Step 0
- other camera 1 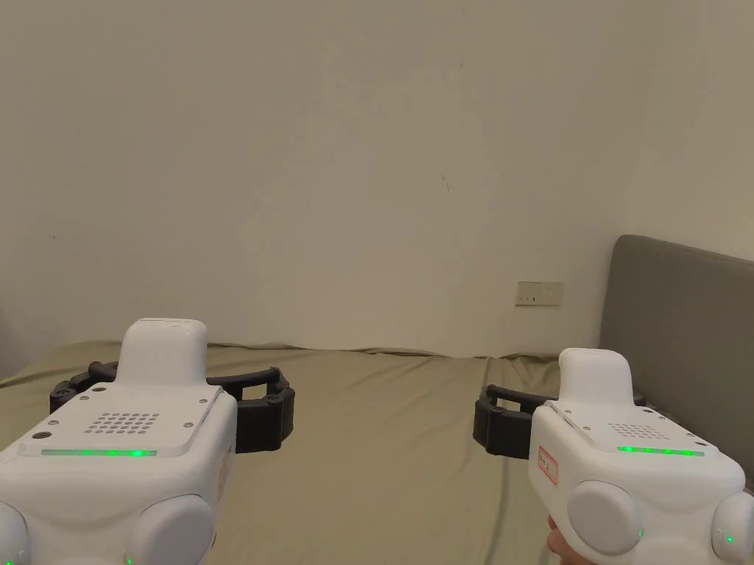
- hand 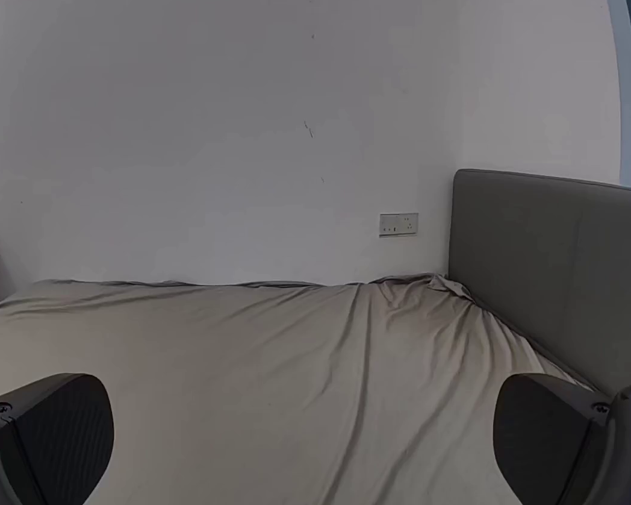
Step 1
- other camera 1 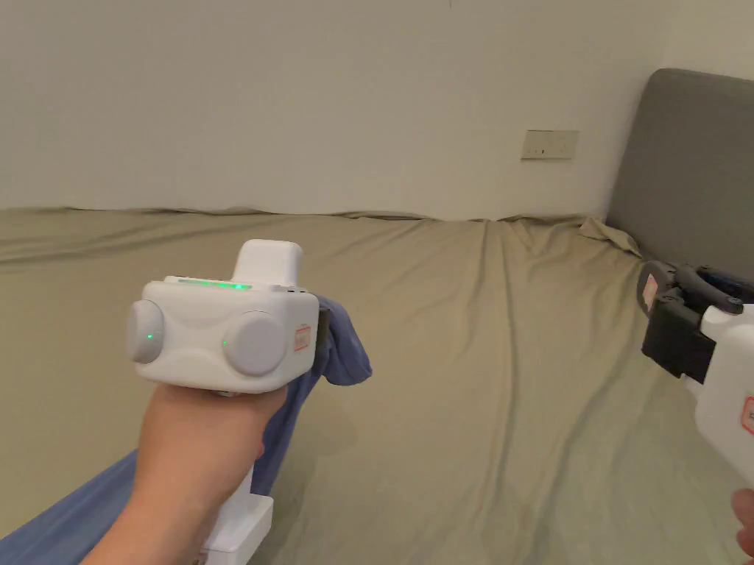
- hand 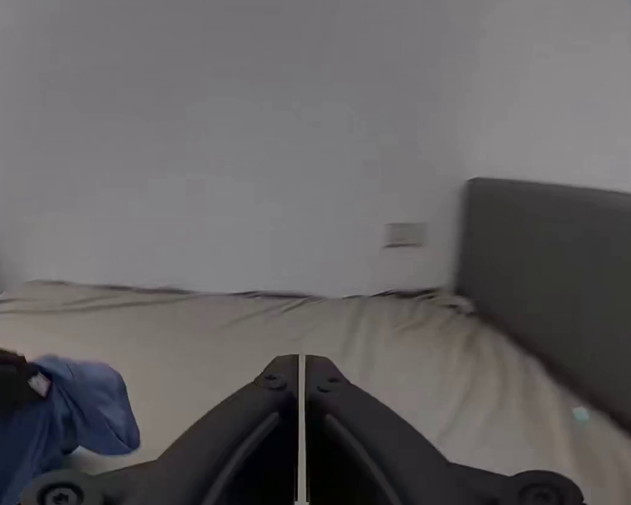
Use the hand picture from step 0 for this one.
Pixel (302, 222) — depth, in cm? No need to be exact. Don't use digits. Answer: One hundred forty-one centimetres.
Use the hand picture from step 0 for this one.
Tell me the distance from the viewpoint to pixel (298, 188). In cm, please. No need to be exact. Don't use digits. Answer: One hundred thirty-seven centimetres.
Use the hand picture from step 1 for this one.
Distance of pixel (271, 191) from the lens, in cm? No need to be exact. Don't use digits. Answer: One hundred twenty-nine centimetres.
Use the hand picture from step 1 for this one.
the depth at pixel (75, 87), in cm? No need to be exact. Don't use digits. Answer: One hundred ten centimetres.
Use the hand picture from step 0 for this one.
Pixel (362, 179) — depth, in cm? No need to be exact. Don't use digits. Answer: One hundred thirty-nine centimetres.
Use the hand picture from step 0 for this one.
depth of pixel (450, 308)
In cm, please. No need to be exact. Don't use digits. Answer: One hundred twenty-two centimetres.
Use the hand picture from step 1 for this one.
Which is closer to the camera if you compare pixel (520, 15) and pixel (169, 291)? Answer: Pixel (520, 15).
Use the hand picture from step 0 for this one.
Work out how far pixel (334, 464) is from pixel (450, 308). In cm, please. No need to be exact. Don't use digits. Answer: Eighty-two centimetres.
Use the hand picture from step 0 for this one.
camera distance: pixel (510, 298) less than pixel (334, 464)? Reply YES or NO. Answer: NO.
